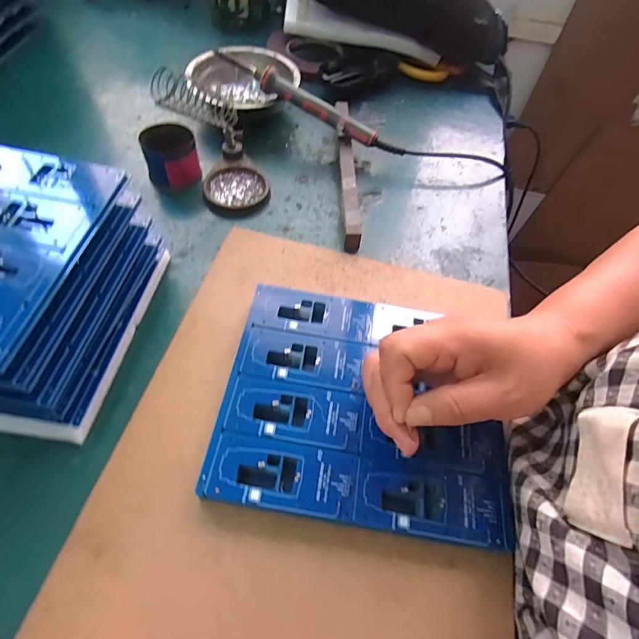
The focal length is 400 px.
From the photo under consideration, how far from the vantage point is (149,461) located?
0.869 ft

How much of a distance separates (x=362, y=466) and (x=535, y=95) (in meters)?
0.726

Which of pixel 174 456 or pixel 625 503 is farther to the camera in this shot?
pixel 174 456

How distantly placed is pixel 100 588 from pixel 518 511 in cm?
23.6

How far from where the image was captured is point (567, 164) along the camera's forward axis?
0.761 m

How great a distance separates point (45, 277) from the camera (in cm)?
24.2

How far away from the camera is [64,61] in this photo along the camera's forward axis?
0.523 m

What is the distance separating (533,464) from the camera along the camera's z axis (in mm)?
243

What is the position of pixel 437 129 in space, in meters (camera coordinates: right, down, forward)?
(0.146, -0.234, 0.498)

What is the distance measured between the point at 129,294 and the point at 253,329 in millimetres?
102

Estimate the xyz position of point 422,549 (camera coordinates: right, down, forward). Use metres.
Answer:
(0.064, 0.142, 0.249)

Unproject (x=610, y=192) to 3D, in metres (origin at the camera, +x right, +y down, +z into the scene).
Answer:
(0.565, -0.246, 0.783)

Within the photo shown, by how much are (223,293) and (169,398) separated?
0.321 feet

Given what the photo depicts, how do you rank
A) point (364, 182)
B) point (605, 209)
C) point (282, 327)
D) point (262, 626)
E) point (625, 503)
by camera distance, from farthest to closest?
point (605, 209) > point (364, 182) > point (282, 327) > point (262, 626) > point (625, 503)

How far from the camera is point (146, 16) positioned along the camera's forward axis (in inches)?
23.86

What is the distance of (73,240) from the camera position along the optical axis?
260mm

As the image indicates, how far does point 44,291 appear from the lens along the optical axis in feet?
0.785

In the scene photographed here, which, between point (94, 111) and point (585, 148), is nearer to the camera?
point (94, 111)

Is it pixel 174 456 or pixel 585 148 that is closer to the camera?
pixel 174 456

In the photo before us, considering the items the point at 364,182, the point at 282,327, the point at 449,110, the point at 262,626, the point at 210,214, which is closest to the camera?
the point at 262,626

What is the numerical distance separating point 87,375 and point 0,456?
7.4 centimetres

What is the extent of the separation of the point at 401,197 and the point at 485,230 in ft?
0.307

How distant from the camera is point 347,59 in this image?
0.537 metres
